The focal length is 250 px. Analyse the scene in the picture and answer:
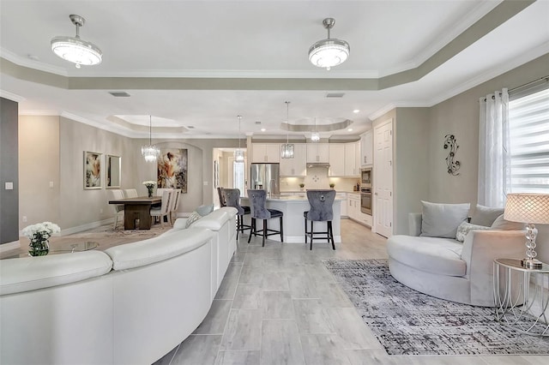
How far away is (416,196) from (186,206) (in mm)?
6906

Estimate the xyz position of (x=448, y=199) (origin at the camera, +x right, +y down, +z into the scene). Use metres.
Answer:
(3.05, 0.29, 4.45)

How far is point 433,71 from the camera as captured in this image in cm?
352

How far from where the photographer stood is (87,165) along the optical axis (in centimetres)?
641

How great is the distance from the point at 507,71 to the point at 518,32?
0.94 metres

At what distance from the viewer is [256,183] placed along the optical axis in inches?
312

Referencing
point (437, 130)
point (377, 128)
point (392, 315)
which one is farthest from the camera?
point (377, 128)

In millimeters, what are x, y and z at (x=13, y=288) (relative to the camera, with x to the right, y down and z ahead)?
(-1092, 443, 1061)

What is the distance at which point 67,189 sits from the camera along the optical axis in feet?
19.0

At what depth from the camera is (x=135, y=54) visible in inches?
139

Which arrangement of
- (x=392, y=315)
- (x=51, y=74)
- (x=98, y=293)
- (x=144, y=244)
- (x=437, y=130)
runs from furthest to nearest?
(x=437, y=130) → (x=51, y=74) → (x=392, y=315) → (x=144, y=244) → (x=98, y=293)

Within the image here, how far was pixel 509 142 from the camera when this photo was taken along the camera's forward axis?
10.5 ft

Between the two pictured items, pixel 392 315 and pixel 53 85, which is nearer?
pixel 392 315

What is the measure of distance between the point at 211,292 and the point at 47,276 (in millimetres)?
1323

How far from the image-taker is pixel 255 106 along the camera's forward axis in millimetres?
5051

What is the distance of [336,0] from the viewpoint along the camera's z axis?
248 centimetres

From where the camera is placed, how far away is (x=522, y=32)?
8.36ft

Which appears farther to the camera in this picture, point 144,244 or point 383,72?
point 383,72

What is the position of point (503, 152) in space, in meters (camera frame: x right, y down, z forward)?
(2.95, -0.38, 3.26)

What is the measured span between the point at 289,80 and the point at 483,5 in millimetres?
2438

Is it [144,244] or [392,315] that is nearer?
[144,244]

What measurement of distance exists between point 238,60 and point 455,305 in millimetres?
3947

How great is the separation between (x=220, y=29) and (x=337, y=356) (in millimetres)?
3368
